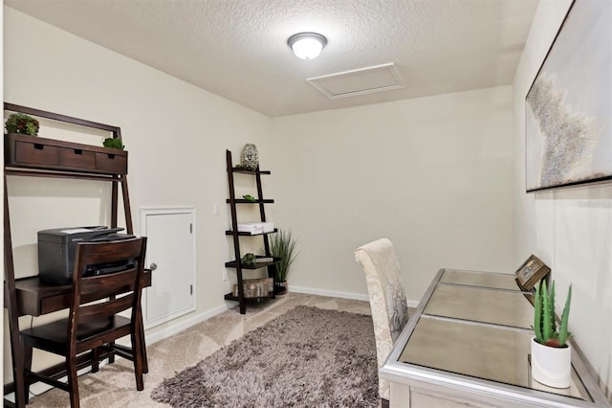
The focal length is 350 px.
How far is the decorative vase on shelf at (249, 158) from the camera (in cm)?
397.5
